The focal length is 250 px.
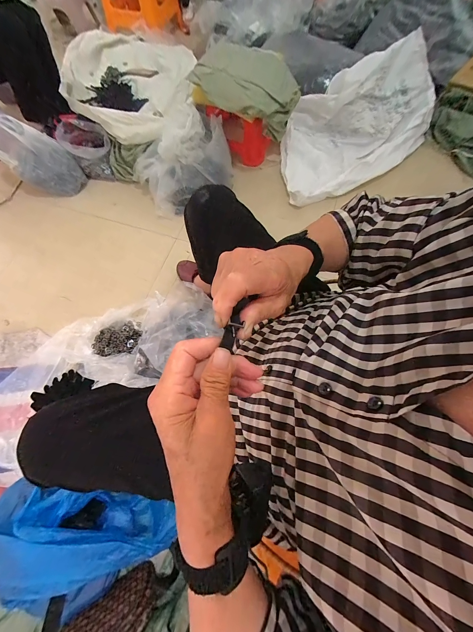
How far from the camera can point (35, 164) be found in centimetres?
104.8

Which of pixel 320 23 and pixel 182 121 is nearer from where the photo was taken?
pixel 182 121

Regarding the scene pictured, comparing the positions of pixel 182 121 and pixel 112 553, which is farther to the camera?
pixel 182 121

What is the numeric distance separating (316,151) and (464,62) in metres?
0.984

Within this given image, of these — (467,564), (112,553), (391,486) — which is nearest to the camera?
(467,564)

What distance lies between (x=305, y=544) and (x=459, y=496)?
12.1cm

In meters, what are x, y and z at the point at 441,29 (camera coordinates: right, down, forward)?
(0.949, -1.321, 1.134)

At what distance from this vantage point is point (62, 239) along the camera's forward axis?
1097 mm

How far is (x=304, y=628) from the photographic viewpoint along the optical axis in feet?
0.676

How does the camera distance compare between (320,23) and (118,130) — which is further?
(320,23)

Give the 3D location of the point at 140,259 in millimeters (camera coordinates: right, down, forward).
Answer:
(-403, -237, 1033)

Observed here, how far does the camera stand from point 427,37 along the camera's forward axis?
108.2 cm

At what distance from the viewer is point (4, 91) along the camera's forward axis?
1.175 metres

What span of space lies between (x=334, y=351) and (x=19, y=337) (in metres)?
1.088

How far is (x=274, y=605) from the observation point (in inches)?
8.23

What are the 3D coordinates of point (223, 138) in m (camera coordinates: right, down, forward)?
(-0.055, -0.773, 1.072)

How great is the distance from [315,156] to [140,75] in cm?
92.0

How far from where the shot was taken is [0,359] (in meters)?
0.851

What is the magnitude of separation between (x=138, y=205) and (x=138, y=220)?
8.5 cm

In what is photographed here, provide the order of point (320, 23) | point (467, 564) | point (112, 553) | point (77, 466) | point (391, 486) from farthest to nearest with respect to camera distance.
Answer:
point (320, 23)
point (112, 553)
point (77, 466)
point (391, 486)
point (467, 564)

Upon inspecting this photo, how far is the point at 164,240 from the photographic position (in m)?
1.050

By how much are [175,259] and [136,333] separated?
1.147 ft

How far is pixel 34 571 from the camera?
548 mm
